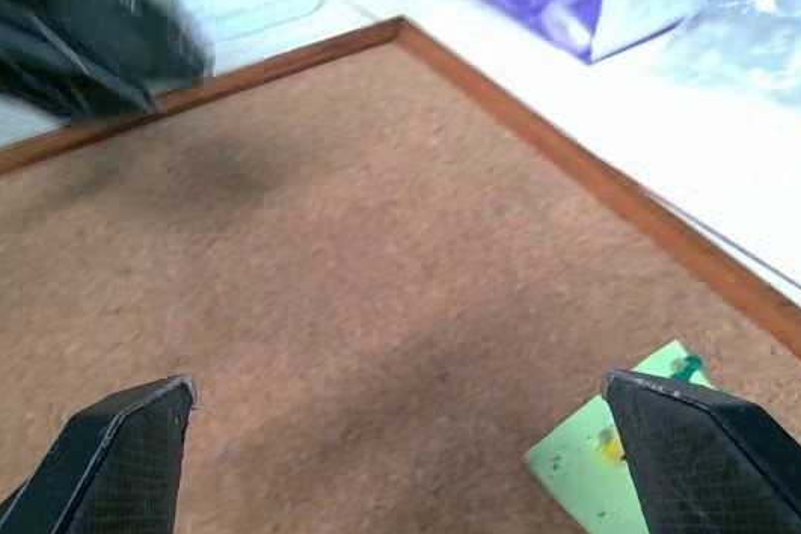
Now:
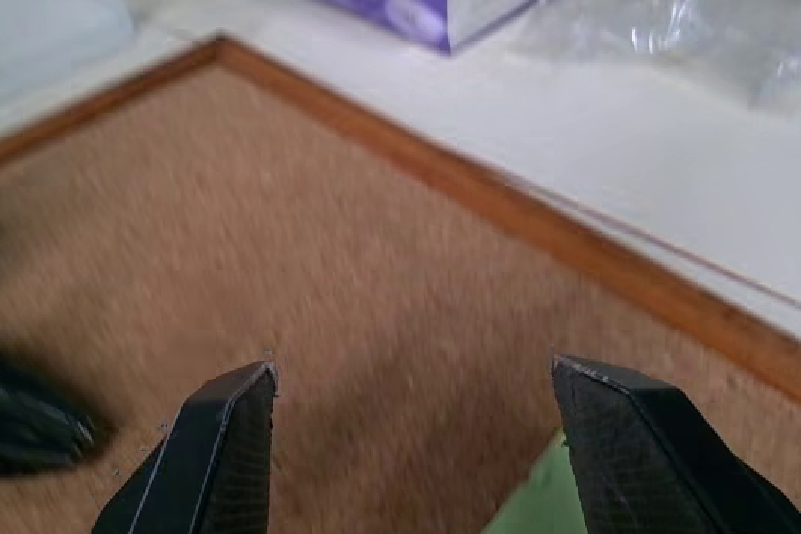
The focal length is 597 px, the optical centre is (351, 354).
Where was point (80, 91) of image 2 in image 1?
[276, 47]
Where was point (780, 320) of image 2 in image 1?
out of view
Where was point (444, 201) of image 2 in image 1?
[574, 185]
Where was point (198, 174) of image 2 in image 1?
[378, 131]
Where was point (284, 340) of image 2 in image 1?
[440, 265]
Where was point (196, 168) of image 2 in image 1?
[376, 126]
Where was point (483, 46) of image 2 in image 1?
[622, 62]
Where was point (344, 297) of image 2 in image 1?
[488, 243]
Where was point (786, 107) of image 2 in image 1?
out of view
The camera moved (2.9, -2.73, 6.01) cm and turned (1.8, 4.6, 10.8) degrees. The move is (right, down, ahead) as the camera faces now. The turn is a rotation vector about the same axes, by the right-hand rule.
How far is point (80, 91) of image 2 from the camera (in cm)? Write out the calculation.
Same point in image 1: (276, 47)
Lens distortion: small
With the camera's turn undone = (276, 47) rotated by (-1.8, -4.6, -10.8) degrees = (174, 89)
Shift in x = 174 − 80 = 94 px
Pixels from centre = 174 − 351 = -177 px
Depth = (focal length × move right − pixels from centre × move ahead) ÷ shift = (597 × 2.9 − (-177) × 6.01) ÷ 94 = (1731.3 − (-1063.77)) ÷ 94 = 2795.07 ÷ 94 = 29.7 cm
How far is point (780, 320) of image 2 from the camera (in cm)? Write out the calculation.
Same point in image 1: out of view, so can't triangulate
Estimated depth ≈ 17.5 cm
